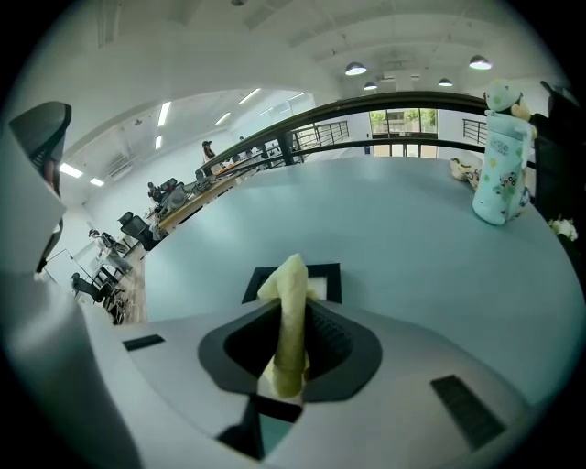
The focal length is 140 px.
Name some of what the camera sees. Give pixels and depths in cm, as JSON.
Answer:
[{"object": "pale yellow cloth", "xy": [291, 297], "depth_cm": 8.2}]

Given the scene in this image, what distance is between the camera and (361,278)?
5.32 inches

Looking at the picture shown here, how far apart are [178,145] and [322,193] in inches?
265.77

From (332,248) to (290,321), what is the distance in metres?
0.12

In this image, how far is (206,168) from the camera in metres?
1.63

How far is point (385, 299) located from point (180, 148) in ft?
22.87

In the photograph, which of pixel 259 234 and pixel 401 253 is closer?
pixel 401 253

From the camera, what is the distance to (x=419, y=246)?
0.14 metres

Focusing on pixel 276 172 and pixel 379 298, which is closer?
pixel 379 298

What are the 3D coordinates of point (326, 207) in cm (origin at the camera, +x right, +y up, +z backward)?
(6.6, 4.0, -26.7)

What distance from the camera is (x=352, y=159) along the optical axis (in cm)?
50.9

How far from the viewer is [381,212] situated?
0.21 m

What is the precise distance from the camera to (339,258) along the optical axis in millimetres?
165

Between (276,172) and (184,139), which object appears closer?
(276,172)

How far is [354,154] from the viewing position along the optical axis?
5.98m

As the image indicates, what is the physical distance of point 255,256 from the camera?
0.21 meters

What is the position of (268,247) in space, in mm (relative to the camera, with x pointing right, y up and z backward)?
(-41, -34, -221)

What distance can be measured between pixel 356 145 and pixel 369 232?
70.1 centimetres
